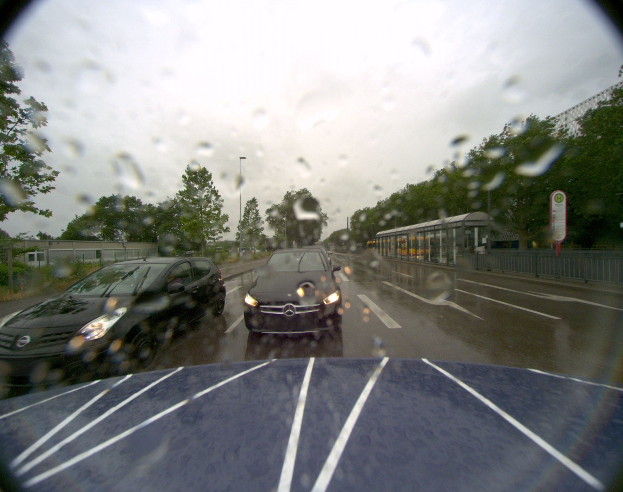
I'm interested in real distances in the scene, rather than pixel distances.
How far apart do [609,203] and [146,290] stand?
146 feet

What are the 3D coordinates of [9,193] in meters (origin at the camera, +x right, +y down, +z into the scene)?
(-8.77, -1.59, 6.32)

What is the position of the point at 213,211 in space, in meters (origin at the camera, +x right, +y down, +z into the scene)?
(-9.06, -3.41, 19.96)

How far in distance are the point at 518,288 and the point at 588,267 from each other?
1.76m

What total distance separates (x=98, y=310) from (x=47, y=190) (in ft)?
28.9

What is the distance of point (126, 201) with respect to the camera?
55554 millimetres

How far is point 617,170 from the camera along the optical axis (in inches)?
821

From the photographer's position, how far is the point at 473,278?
10.1 metres

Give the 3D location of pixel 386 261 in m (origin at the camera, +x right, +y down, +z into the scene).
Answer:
(7.38, 1.29, 21.79)

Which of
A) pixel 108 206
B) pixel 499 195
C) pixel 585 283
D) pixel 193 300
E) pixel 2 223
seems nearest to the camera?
pixel 193 300

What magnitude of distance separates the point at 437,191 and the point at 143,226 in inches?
2684

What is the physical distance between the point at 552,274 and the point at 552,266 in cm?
28

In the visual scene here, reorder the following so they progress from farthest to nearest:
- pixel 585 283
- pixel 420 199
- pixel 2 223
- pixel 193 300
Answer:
1. pixel 420 199
2. pixel 2 223
3. pixel 585 283
4. pixel 193 300

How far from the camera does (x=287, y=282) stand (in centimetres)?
425

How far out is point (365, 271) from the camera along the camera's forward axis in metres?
13.9

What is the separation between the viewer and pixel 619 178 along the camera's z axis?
1813 centimetres

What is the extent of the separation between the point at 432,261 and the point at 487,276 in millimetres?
7146

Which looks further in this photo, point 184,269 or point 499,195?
point 499,195

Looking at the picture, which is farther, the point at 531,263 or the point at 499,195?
the point at 499,195

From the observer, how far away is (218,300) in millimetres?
5064

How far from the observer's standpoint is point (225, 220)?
2007cm

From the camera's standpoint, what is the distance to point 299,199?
62.6m

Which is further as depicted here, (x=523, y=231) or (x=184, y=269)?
(x=523, y=231)
